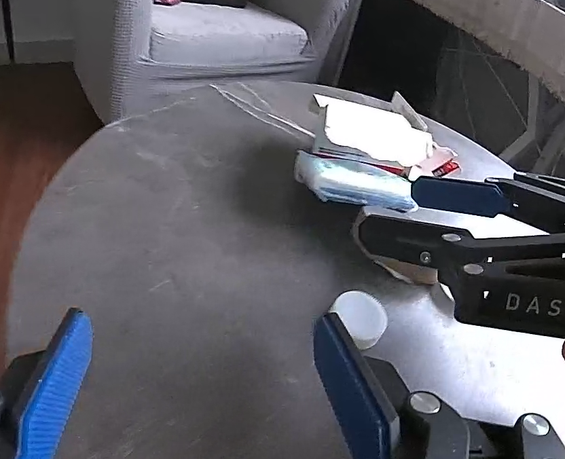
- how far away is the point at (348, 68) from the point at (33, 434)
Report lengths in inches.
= 65
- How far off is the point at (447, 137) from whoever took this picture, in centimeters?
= 42
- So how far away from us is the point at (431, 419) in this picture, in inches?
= 3
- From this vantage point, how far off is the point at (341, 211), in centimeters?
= 28
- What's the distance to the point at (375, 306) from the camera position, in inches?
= 8
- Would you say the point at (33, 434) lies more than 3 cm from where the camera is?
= Yes.
